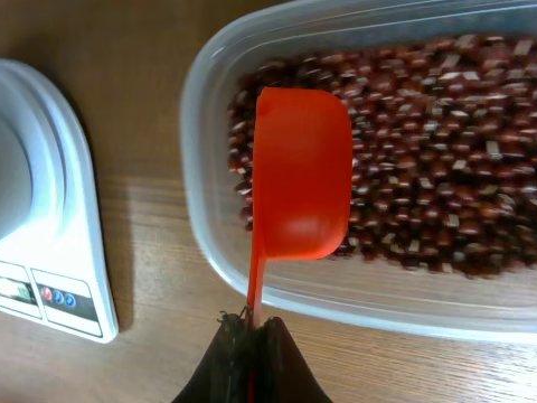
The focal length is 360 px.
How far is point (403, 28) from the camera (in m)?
0.128
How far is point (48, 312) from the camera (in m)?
0.317
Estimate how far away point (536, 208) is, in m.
0.135
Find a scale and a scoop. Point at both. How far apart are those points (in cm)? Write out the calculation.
Scale: at (43, 268), depth ≈ 29.6 cm
Scoop: at (303, 133), depth ≈ 9.1 cm
Difference in the image plane ≈ 20.2 cm
Depth difference = 29.6 - 9.1 = 20.5 cm
Straight-line distance = √(difference in the image plane² + depth difference²) = √(20.2² + 20.5²) = 28.8 cm
